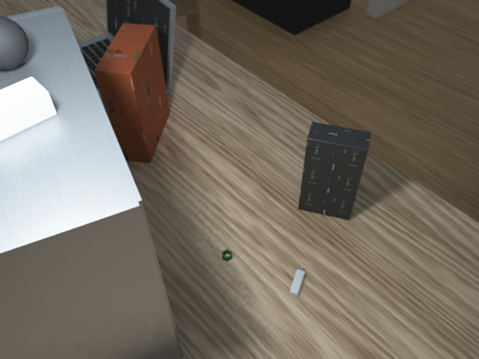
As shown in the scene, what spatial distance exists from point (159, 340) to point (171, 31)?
0.628 m

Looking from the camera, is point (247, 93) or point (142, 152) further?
point (247, 93)

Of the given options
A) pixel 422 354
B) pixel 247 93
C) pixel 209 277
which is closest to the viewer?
pixel 422 354

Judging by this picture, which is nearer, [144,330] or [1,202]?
[1,202]

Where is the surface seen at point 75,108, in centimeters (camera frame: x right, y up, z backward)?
(-16.8, 7.4, -47.4)

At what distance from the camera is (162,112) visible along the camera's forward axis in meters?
0.946

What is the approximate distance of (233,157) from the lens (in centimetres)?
90.8

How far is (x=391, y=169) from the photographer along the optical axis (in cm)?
88.0

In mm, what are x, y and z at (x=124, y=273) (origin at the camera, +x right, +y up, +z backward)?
(-110, -90, -442)

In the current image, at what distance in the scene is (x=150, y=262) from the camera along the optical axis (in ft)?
1.468

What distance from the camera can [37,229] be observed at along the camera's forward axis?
370 millimetres

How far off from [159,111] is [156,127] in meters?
0.034

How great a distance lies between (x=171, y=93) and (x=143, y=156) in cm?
22.2

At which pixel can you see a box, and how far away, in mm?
[332, 169], 722 mm

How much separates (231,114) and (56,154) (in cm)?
59.8

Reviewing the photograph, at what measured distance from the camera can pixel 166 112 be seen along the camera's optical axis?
0.973 metres

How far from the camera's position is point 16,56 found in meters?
0.499

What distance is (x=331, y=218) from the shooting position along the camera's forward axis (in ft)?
2.634
